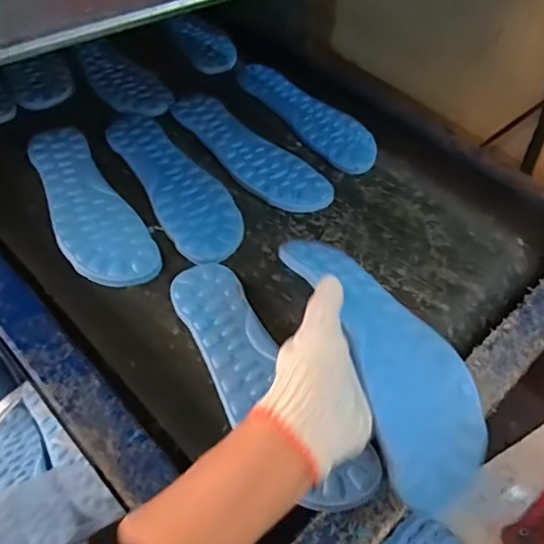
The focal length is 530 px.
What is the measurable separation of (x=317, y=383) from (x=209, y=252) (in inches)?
10.37

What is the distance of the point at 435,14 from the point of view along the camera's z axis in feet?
2.29

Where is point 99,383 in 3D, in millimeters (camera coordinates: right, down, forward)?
(-145, 93, 446)

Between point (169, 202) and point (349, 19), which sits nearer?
point (169, 202)

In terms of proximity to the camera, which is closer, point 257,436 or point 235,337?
point 257,436

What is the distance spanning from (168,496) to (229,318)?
0.21 m

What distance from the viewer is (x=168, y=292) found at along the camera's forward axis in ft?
1.70

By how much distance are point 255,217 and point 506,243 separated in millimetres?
292

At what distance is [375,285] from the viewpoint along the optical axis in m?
0.44

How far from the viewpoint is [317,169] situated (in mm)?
655

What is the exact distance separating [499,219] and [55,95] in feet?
2.00

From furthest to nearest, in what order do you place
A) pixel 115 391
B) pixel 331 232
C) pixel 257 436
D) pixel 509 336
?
pixel 331 232
pixel 509 336
pixel 115 391
pixel 257 436

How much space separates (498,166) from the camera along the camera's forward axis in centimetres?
68.0

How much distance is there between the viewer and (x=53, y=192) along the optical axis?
0.59 meters

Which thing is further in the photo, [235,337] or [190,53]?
[190,53]

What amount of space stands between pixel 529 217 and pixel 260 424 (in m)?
0.47

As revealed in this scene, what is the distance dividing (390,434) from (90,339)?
27.3cm

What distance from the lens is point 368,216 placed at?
2.006 ft

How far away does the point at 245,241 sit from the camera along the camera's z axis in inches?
22.45

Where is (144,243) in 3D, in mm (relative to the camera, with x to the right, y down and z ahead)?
(-132, -29, 551)

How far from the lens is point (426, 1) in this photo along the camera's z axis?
70.4 centimetres

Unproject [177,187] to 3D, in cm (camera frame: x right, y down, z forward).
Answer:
(-10.9, -9.7, 61.4)

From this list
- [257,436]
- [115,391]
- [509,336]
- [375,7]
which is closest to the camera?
[257,436]
